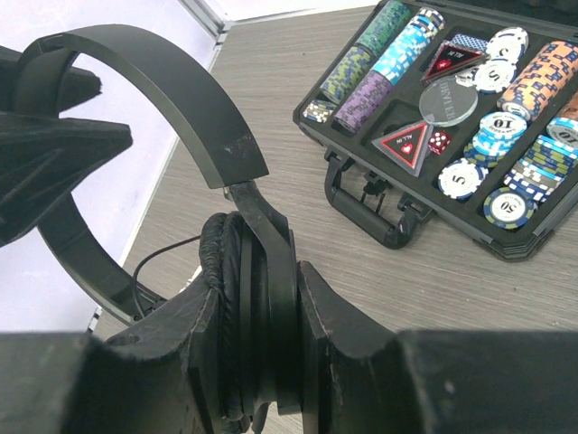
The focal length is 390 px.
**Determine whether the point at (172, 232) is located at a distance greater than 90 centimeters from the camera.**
no

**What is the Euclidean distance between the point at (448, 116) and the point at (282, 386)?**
about 38.0 centimeters

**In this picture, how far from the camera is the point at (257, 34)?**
about 73.7 centimeters

